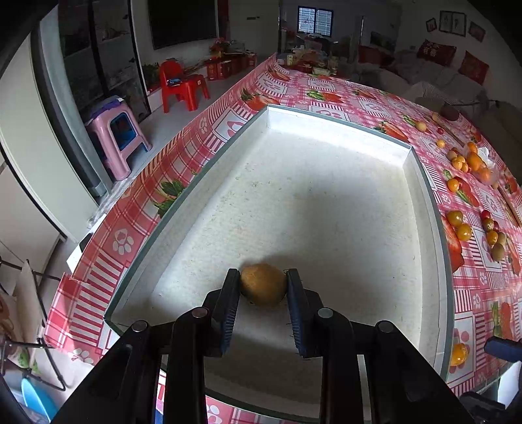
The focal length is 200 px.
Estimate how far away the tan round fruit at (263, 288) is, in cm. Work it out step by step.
Real size ≈ 2.5 cm
Edges: (263, 263), (263, 306)
Apparent size = 306 - 263 = 43 px
Distance from the camera = focal length * real size / apparent size = 200 * 2.5 / 43 = 11.6 cm
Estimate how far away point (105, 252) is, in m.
0.102
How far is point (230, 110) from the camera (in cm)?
25.2
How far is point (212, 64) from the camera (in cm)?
220.5
